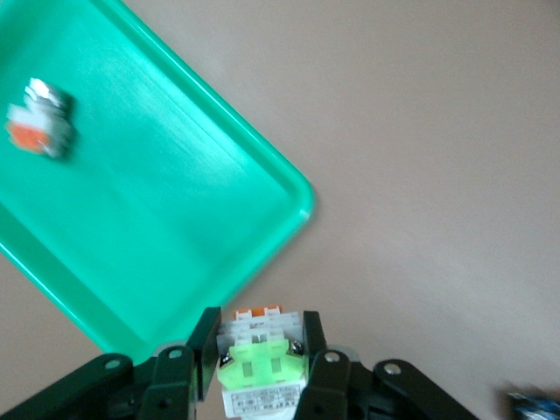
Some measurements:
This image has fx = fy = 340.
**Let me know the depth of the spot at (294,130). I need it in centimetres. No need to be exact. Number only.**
32

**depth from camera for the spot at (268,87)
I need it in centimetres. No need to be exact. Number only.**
31

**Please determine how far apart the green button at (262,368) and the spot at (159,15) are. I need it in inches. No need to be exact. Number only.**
13

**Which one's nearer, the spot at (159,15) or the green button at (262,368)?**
green button at (262,368)

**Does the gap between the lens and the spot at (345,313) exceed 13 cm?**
yes

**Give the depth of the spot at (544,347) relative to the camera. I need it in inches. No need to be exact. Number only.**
13

